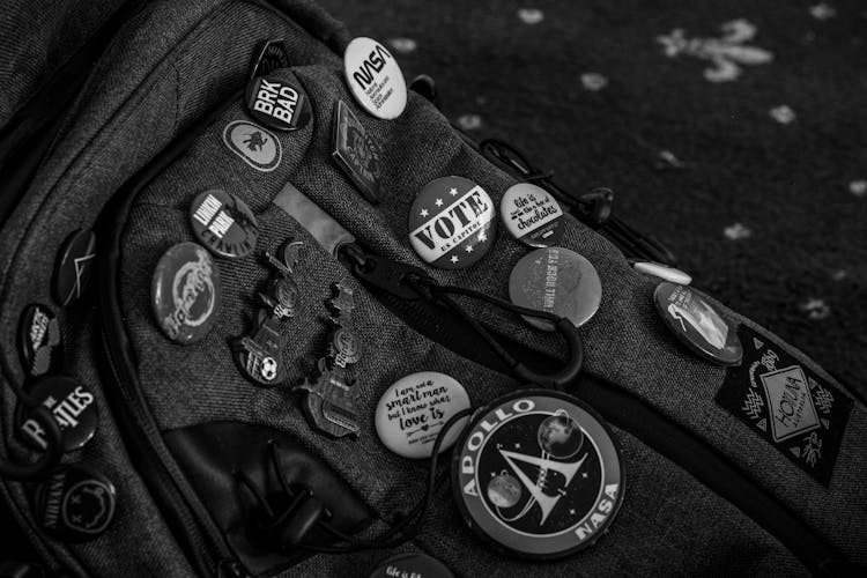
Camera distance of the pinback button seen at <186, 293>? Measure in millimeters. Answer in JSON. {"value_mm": 510}
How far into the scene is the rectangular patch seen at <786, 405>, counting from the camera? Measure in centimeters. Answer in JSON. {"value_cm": 57.0}
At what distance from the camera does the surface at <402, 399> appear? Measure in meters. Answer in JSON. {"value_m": 0.559}
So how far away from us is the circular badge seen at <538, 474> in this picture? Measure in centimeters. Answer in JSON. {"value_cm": 53.7}
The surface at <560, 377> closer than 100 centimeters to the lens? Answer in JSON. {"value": true}
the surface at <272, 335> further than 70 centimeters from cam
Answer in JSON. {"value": false}
